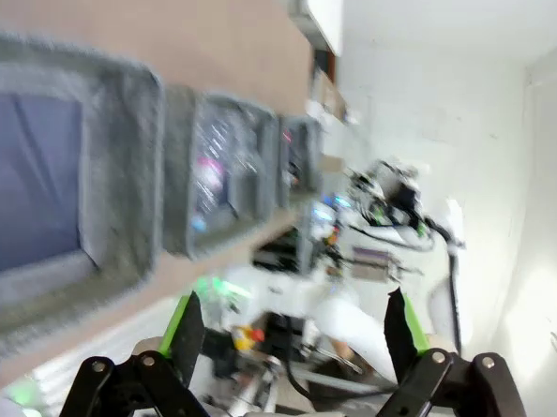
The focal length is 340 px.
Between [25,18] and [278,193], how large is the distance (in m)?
0.599

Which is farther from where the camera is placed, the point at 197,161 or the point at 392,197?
the point at 392,197

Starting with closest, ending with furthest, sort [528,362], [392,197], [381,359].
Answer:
[392,197]
[381,359]
[528,362]

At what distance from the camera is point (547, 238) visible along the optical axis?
2282mm

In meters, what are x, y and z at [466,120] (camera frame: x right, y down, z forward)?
(1.967, -0.925, 3.111)

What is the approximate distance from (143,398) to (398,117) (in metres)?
3.648

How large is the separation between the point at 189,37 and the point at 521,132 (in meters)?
3.709

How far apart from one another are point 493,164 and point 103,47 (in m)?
3.683

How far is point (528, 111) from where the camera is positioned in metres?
2.865

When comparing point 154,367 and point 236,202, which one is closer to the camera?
point 154,367

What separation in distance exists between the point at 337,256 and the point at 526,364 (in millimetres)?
1952

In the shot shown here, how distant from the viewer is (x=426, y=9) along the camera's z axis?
2.349m

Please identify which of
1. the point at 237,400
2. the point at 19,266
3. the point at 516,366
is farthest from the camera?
the point at 516,366

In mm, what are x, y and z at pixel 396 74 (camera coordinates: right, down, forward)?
(1258, -1433, 3303)

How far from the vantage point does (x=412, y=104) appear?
10.763ft

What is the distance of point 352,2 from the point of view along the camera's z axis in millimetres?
2538

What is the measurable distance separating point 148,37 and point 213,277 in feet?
2.287

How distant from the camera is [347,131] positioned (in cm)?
296.9

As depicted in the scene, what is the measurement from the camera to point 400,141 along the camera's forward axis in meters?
3.360

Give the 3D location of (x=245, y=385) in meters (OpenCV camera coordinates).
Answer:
(-0.112, 0.602, 1.047)

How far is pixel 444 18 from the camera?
94.84 inches

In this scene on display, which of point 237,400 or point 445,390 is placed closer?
point 445,390

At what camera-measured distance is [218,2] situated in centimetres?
50.6
